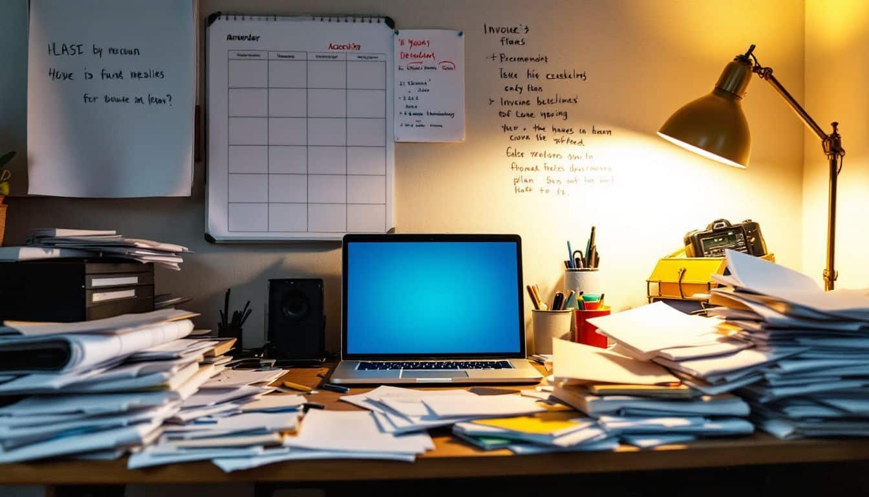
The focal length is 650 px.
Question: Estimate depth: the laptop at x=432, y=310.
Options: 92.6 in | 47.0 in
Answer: 47.0 in

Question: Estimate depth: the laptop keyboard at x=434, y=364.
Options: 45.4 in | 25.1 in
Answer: 45.4 in

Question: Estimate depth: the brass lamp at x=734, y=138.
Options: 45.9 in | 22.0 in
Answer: 45.9 in

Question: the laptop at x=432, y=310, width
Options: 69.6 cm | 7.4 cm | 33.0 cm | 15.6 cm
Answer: 33.0 cm

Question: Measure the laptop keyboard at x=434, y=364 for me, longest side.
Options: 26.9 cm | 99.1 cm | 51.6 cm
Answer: 26.9 cm

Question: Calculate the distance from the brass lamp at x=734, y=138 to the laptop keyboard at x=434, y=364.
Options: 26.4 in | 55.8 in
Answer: 26.4 in

